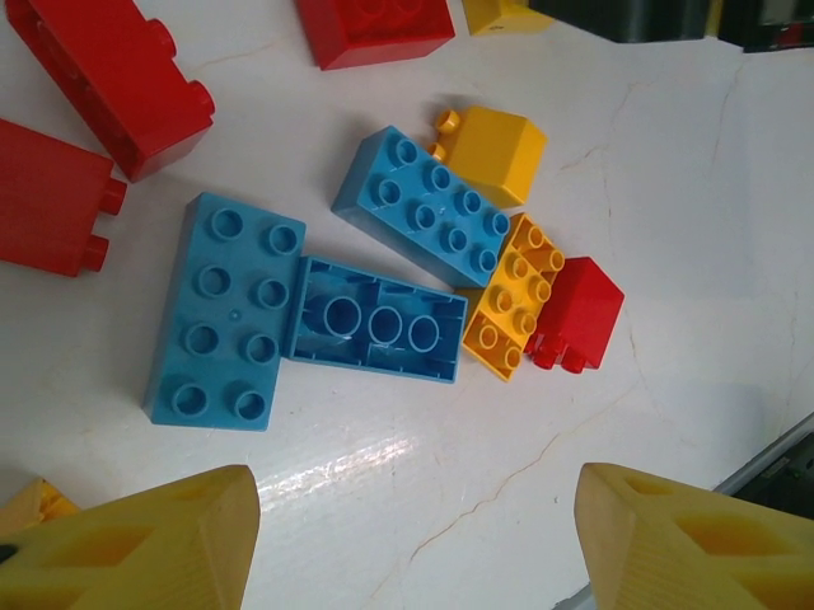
**Question:** Identify which of the yellow lego @ (x=492, y=149) and the blue brick @ (x=400, y=196) is farther from the gripper's fingertips.
**Answer:** yellow lego

**Question:** are your jaws left of the yellow brick @ (x=504, y=310)? Answer yes or no.
**Answer:** yes

**Question:** Assuming the yellow brick @ (x=504, y=310) stays put, should the yellow lego @ (x=492, y=149) be carried down or up in the picture to reach it?
**Answer:** down

